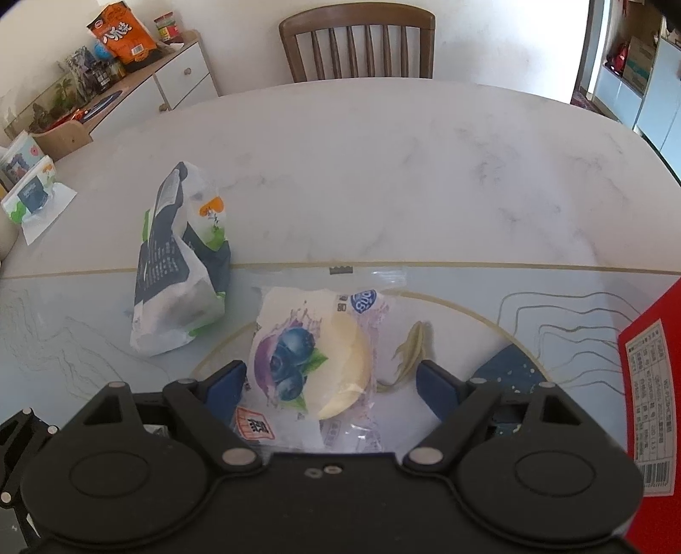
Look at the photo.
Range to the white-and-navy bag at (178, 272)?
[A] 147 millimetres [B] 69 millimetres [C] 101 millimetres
A
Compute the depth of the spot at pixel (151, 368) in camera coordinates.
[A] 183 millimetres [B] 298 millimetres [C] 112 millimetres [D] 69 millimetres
A
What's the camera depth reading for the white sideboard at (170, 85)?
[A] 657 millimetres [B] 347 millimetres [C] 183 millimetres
A
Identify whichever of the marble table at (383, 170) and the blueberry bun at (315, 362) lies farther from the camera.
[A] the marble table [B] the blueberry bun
A
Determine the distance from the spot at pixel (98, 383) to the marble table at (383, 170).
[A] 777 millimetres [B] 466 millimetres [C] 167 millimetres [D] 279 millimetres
D
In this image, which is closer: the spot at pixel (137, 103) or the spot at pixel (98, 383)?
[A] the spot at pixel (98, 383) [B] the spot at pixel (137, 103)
A
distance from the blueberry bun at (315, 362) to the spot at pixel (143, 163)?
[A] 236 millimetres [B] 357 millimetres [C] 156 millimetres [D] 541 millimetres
B
